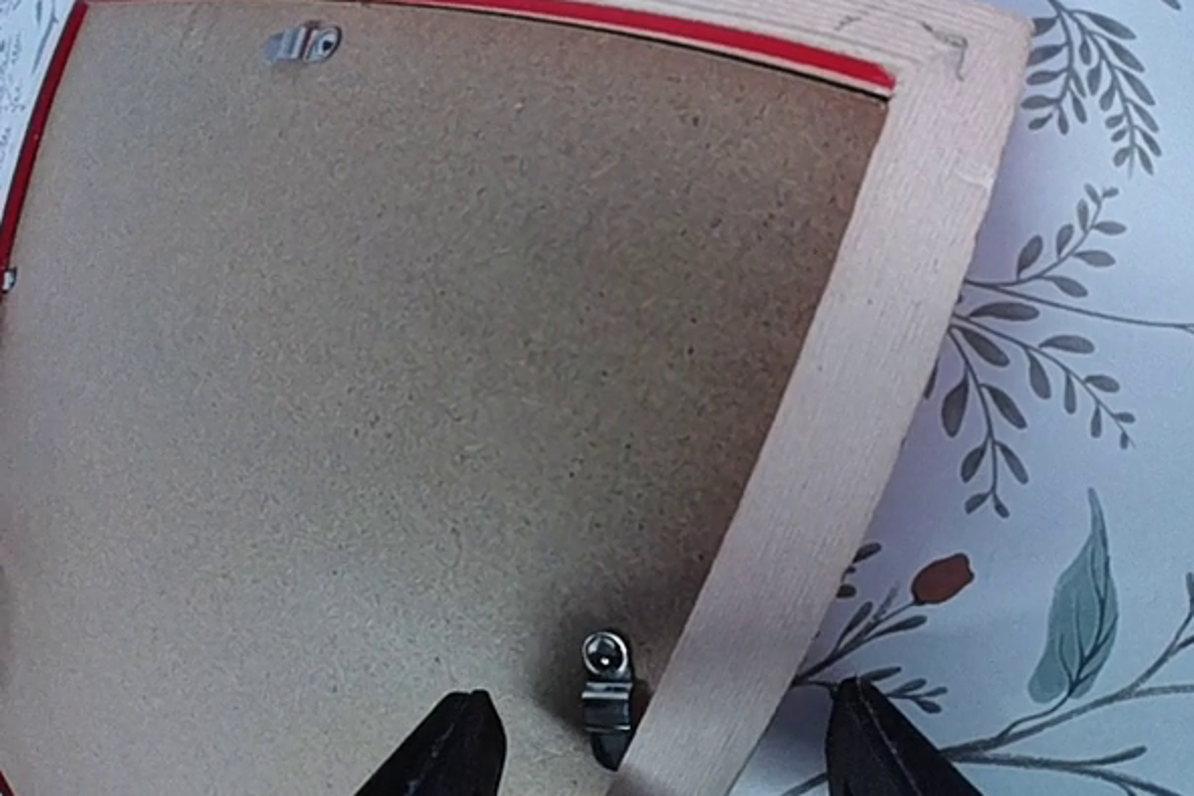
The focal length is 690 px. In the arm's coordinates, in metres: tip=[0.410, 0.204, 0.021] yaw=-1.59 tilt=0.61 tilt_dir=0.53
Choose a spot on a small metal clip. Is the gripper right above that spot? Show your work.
Small metal clip: at (609, 689)
Spot straight below the gripper: (659, 725)
Error right in the picture ≈ -0.011 m
Error up in the picture ≈ 0.002 m
Picture right, in the arm's axes = (cos(yaw), sin(yaw)) = (cos(-1.59), sin(-1.59)) = (-0.019, -1.000)
Picture up, in the arm's axes = (-sin(yaw), cos(yaw)) = (1.000, -0.019)
Move = error right · picture right + error up · picture up = -0.011 · (-0.019, -1.000) + 0.002 · (1.000, -0.019) = (0.002, 0.011) m
Target = tip + move = (0.410, 0.204) + (0.002, 0.011) = (0.412, 0.215) m
Distance to move = √(0.002² + 0.011²) = 0.011 m
Lined up (within 0.02 m)? 0.011 < 0.02, so yes
